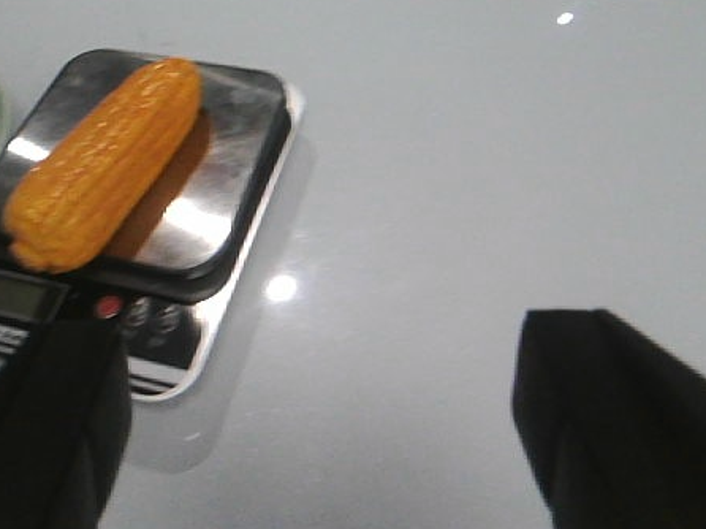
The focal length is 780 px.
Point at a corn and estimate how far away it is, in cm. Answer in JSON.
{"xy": [64, 211], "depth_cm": 33.4}
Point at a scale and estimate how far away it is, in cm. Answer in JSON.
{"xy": [167, 273], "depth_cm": 35.6}
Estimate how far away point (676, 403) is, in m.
0.088
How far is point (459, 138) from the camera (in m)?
0.449
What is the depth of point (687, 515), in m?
0.076
